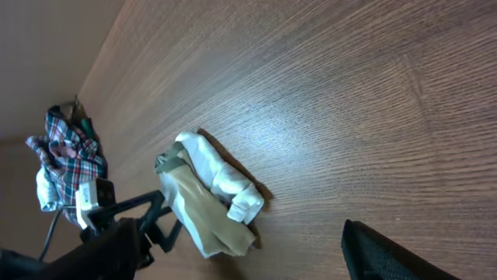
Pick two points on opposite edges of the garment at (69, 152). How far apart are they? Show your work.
Real size ≈ 14.2 cm
Endpoints: (42, 167), (94, 140)
Size in pixels = √((94 - 42)² + (167 - 140)²) = 59 px
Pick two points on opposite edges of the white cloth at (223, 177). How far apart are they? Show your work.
Real size ≈ 14.0 cm
Endpoints: (188, 131), (254, 217)
Size in pixels = √((254 - 188)² + (217 - 131)²) = 108 px
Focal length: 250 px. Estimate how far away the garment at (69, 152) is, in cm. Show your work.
Depth = focal length · real size / size in pixels = 250 · 14.2 / 59 = 60.2 cm
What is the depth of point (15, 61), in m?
0.464
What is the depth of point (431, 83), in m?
0.162
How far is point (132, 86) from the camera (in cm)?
44.7
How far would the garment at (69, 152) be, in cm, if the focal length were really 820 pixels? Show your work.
Depth = focal length · real size / size in pixels = 820 · 14.2 / 59 = 197.4 cm
